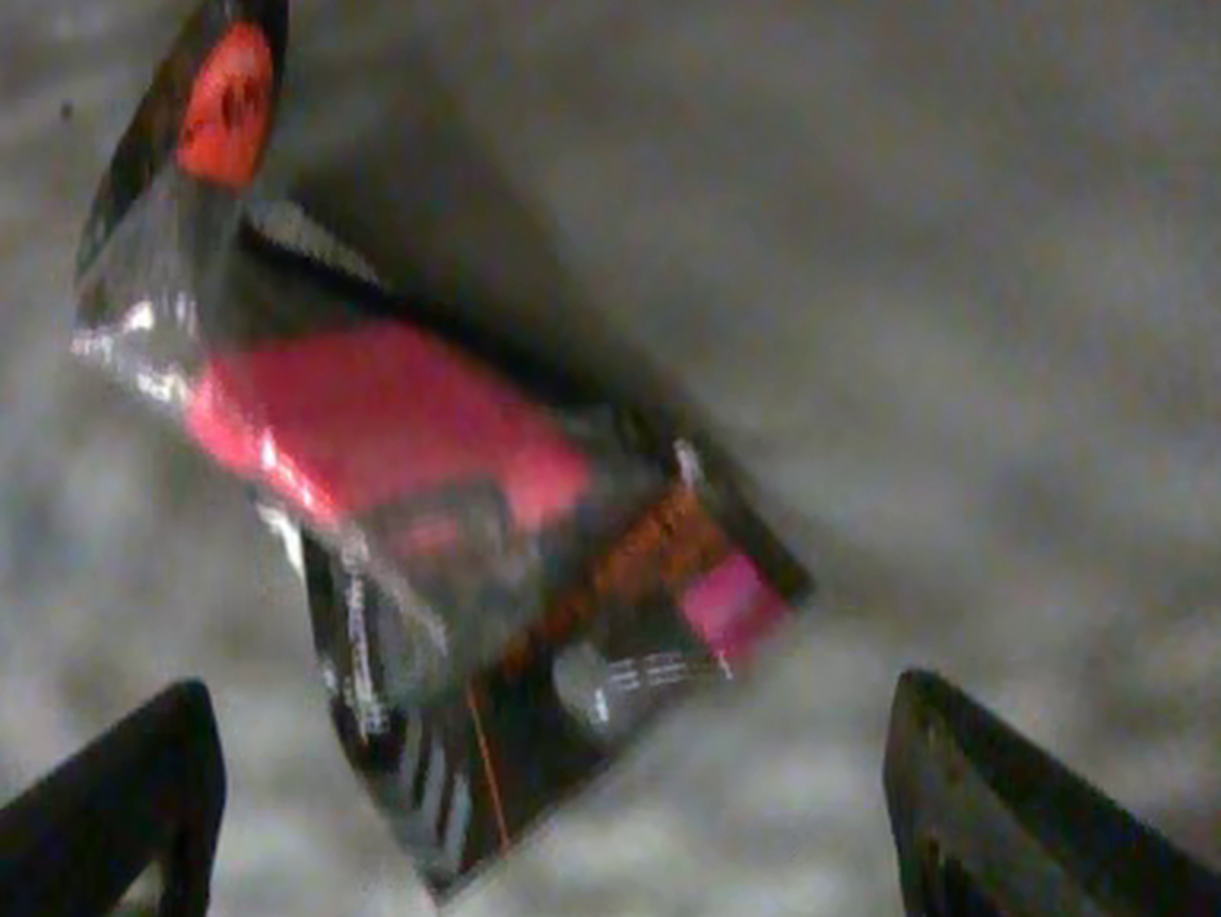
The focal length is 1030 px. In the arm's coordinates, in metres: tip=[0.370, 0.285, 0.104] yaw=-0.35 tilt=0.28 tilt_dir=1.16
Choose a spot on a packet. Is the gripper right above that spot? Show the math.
Packet: pixel (553, 582)
Going straight down, the gripper lands at: (545, 510)
Error right in the image ≈ 0.002 m
Error up in the image ≈ -0.014 m
Image right, in the arm's axes = (cos(yaw), sin(yaw)) = (cos(-0.35), sin(-0.35)) = (0.939, -0.343)
Image up, in the arm's axes = (-sin(yaw), cos(yaw)) = (0.343, 0.939)
Move = error right × image right + error up × image up = 0.002 × (0.939, -0.343) + (-0.014) × (0.343, 0.939) = (-0.003, -0.014) m
Goal = tip + move = (0.370, 0.285) + (-0.003, -0.014) = (0.367, 0.271) m
Distance to move = √((-0.003)² + (-0.014)²) = 0.014 m
Lined up (within 0.02 m)? 0.014 < 0.02, so yes
